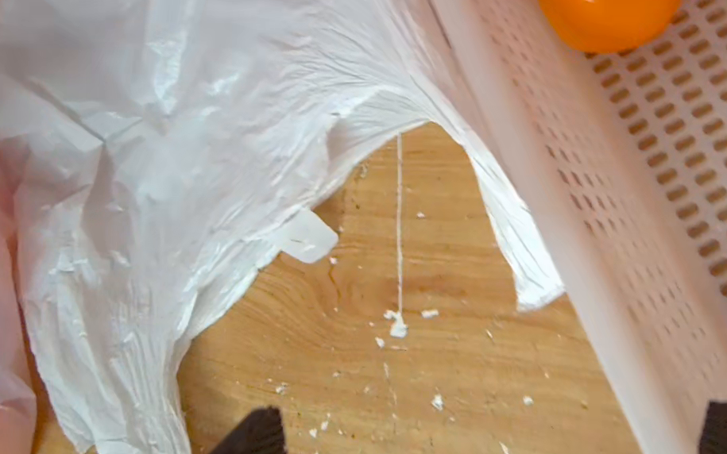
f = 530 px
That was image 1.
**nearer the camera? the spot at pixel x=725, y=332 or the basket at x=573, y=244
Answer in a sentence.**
When the spot at pixel x=725, y=332 and the basket at x=573, y=244 are compared by distance to the camera, the closer is the basket at x=573, y=244.

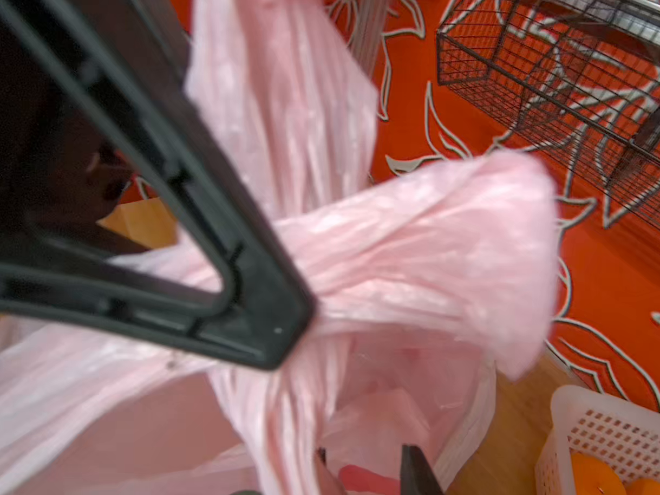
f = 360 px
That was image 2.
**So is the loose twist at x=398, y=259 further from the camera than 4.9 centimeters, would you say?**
yes

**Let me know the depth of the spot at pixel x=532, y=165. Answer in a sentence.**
In camera coordinates, the spot at pixel x=532, y=165 has a depth of 5.7 centimeters.

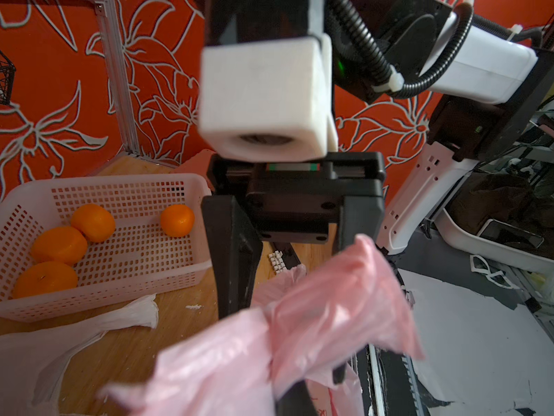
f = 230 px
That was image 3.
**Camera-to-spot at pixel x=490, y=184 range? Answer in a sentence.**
The spot at pixel x=490, y=184 has a depth from the camera of 70.1 centimeters.

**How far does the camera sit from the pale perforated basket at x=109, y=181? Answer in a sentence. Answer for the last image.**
The distance between the lens and the pale perforated basket at x=109, y=181 is 49.5 centimeters.

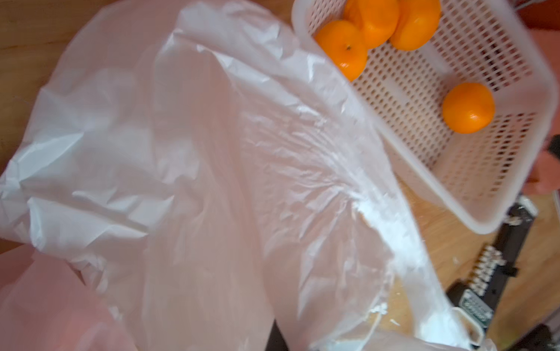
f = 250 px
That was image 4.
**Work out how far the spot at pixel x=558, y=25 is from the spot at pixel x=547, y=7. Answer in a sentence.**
distance from the spot at pixel x=558, y=25 to the spot at pixel x=547, y=7 is roughly 4.2 centimeters

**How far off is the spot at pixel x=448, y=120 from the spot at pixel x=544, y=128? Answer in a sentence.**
The estimated distance from the spot at pixel x=448, y=120 to the spot at pixel x=544, y=128 is 12.0 centimeters.

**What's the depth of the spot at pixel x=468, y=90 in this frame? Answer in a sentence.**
The camera depth at the spot at pixel x=468, y=90 is 37.5 centimeters.

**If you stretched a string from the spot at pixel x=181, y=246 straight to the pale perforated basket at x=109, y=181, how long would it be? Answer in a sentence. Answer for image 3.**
The estimated distance from the pale perforated basket at x=109, y=181 to the spot at pixel x=181, y=246 is 20.2 centimeters.

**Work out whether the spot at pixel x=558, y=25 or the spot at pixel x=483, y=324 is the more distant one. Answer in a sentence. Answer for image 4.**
Comparing the spot at pixel x=558, y=25 with the spot at pixel x=483, y=324, the object at greater depth is the spot at pixel x=558, y=25.

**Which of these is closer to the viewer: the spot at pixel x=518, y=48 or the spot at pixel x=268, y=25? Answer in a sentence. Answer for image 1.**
Between the spot at pixel x=518, y=48 and the spot at pixel x=268, y=25, the one that comes first in depth is the spot at pixel x=518, y=48.

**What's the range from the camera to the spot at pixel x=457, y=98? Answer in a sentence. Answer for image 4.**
The range from the camera to the spot at pixel x=457, y=98 is 38.0 centimeters.

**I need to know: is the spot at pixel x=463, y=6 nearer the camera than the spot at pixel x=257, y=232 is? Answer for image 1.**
yes

